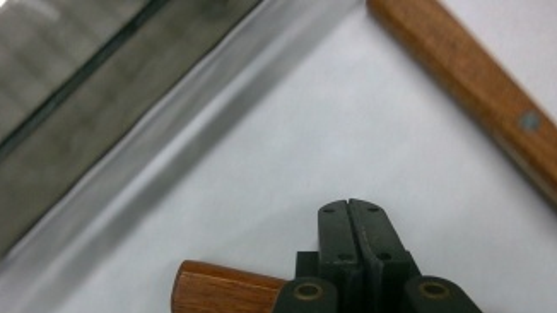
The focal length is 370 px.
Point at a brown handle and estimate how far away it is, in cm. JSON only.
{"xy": [419, 21], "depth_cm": 11.1}
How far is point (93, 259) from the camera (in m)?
0.11
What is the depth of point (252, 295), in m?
0.10
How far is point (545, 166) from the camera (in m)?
0.10
